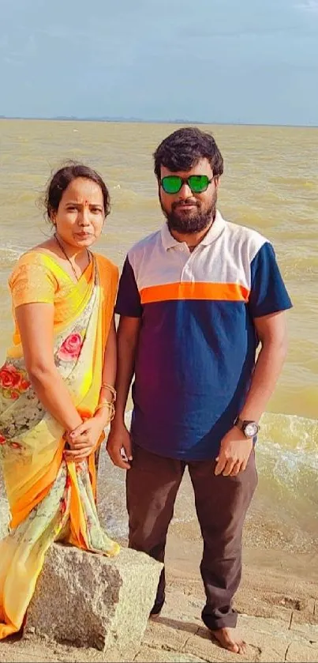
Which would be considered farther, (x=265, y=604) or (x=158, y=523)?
(x=265, y=604)

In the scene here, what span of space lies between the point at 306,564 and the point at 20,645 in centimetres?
224

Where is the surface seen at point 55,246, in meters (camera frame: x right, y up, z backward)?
(-0.37, 0.31, -2.74)

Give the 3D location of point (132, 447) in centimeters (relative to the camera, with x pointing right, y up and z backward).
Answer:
(-11, -47, -306)

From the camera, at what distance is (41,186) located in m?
21.8

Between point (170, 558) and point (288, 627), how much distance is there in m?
1.07

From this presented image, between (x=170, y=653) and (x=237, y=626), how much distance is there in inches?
26.6

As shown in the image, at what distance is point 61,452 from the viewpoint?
271 cm

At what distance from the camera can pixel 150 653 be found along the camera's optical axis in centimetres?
270

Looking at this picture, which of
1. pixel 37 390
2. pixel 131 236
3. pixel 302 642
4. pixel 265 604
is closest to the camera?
pixel 37 390

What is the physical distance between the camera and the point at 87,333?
2.72m

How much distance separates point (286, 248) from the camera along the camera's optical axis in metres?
13.4

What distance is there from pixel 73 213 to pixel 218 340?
701 mm

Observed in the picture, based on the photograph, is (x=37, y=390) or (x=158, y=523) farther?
(x=158, y=523)

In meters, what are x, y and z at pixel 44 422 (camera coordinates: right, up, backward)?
(-0.40, -0.32, -2.67)

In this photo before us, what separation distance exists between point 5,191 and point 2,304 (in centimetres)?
1140

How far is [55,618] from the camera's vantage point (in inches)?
106

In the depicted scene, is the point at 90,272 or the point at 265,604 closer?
the point at 90,272

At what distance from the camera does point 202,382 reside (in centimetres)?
283

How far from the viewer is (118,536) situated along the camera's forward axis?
4.53 meters

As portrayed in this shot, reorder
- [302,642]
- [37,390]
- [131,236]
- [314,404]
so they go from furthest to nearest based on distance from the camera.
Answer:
1. [131,236]
2. [314,404]
3. [302,642]
4. [37,390]

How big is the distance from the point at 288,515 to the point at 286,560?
1.69ft

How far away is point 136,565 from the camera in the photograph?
2789 mm
